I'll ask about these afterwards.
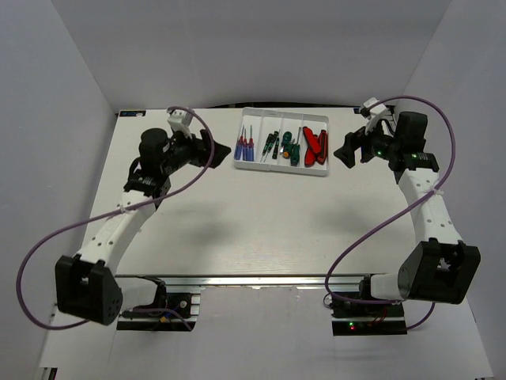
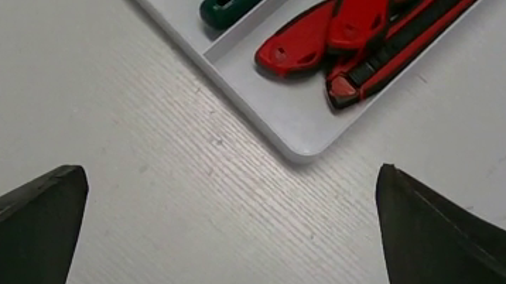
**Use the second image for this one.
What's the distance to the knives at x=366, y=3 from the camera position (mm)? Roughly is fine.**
Depth: 371 millimeters.

